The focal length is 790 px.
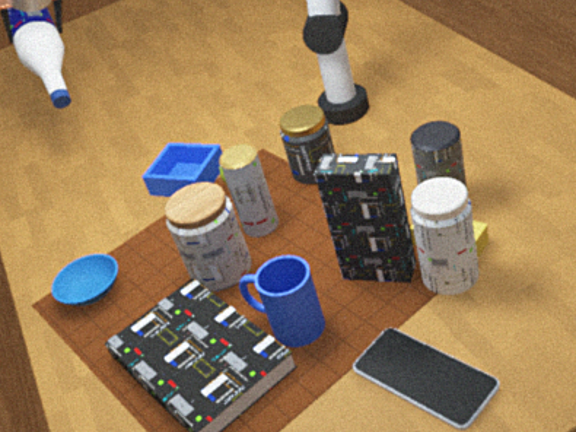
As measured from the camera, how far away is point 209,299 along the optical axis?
1.038 metres

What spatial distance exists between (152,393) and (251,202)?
0.985ft

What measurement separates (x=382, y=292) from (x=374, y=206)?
0.130 meters

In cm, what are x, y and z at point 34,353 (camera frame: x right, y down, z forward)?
(-34.4, 18.7, 108.0)

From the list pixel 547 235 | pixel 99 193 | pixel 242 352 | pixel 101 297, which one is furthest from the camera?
pixel 99 193

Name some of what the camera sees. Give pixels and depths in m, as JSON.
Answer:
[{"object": "jar", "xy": [305, 140], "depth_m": 1.162}, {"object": "tray", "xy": [183, 165], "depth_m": 1.341}, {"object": "box", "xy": [366, 216], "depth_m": 0.957}]

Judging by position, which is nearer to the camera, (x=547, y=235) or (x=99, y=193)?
(x=547, y=235)

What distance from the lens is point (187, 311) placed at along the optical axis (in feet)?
3.381

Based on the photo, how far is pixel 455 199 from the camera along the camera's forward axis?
904 millimetres

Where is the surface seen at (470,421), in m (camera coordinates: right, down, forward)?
(0.192, 0.215, 0.829)

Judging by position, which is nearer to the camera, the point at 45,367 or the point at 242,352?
the point at 242,352

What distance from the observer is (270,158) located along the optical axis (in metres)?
1.302

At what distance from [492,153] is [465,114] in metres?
0.117

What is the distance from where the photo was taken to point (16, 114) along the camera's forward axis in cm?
164.0

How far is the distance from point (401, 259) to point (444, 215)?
112 mm

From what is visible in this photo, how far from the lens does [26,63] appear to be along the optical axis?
134.1cm

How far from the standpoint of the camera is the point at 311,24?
3.998 ft

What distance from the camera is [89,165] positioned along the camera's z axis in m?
1.419
